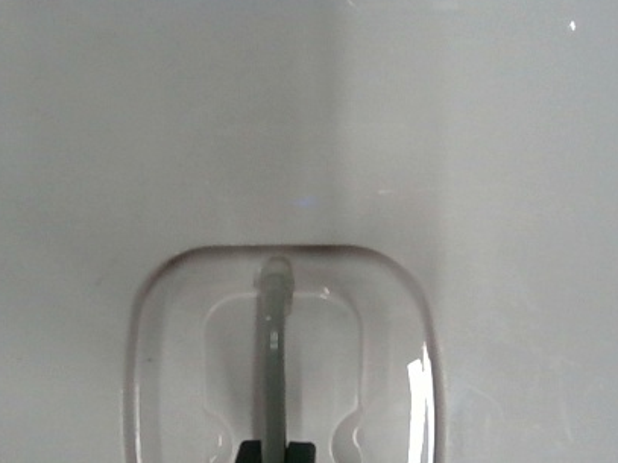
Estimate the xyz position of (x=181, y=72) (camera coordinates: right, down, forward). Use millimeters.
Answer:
(-35, -44, 166)

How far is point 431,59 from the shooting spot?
0.163 meters

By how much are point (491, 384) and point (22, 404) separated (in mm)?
145

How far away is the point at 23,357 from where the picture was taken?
179mm

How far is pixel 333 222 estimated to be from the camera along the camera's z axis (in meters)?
0.170

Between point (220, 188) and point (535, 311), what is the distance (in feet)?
0.324

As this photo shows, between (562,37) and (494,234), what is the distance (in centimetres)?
5.6

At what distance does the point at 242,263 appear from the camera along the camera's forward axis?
17.7 centimetres

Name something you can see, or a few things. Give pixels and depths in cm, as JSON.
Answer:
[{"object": "lid", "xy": [506, 176], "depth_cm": 16.7}, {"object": "upright grey handle", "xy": [272, 345], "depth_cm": 17.2}]

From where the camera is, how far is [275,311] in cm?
17.3

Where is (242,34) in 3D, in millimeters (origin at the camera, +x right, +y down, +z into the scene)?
(-18, -53, 164)

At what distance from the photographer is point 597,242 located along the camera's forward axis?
0.168 metres

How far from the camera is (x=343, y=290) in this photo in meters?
0.176

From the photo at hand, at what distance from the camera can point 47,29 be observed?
166 millimetres

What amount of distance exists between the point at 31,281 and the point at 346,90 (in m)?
0.109
